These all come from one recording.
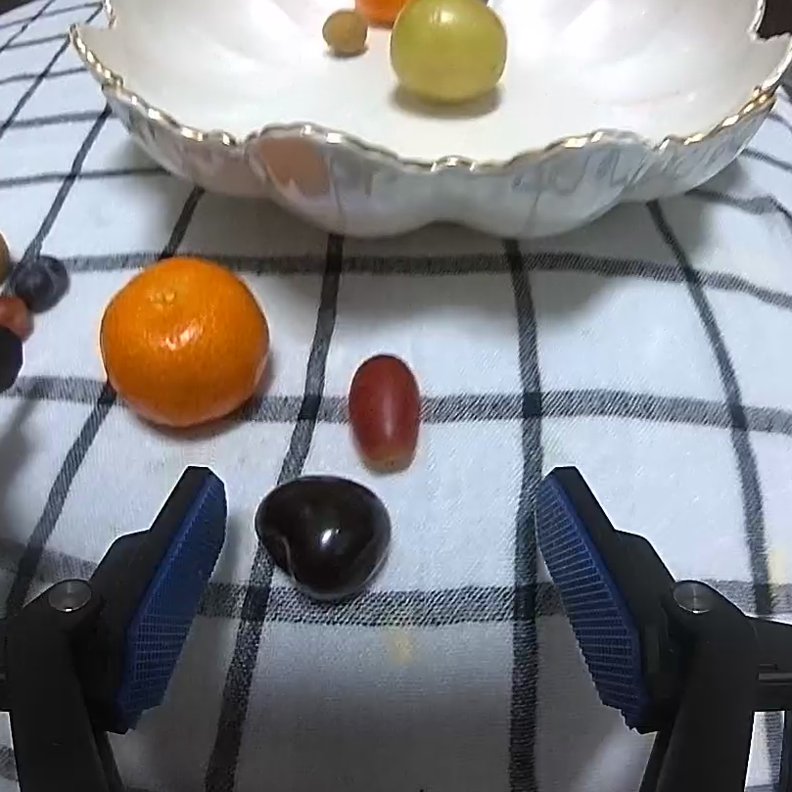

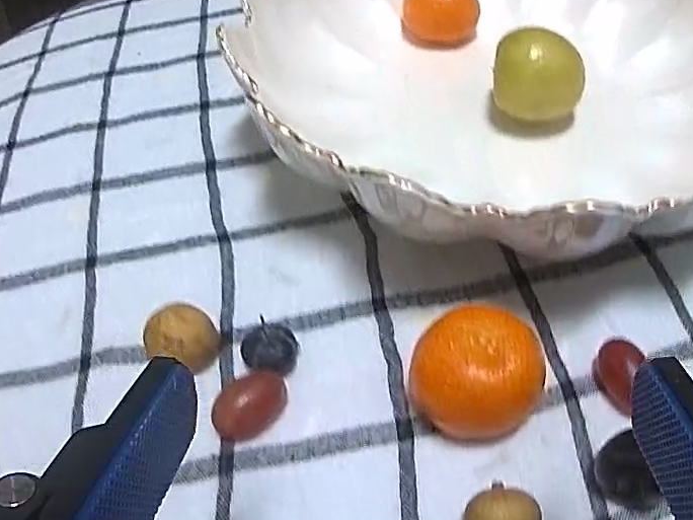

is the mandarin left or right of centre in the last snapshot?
Right.
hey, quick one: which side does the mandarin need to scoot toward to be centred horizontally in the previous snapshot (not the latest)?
Right.
